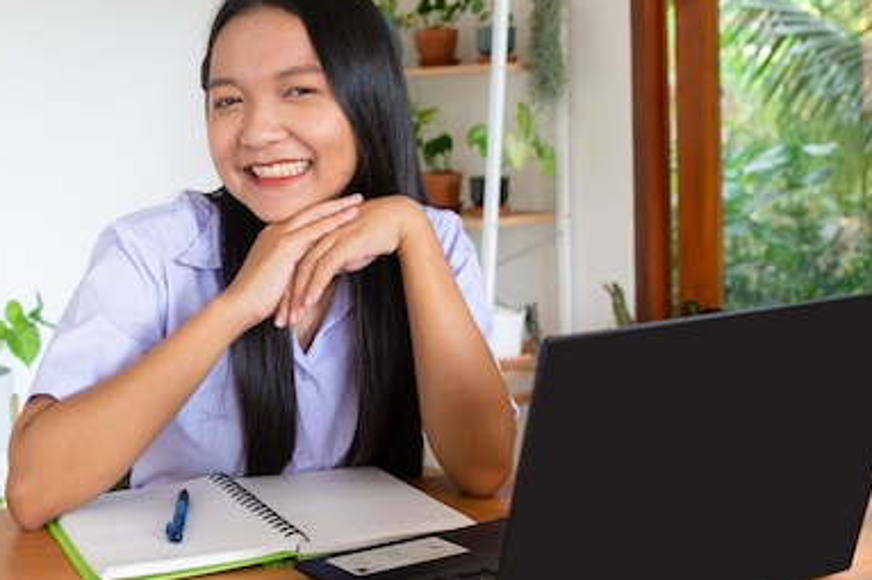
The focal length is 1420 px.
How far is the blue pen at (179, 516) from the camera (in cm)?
121.2
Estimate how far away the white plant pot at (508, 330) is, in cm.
333.8
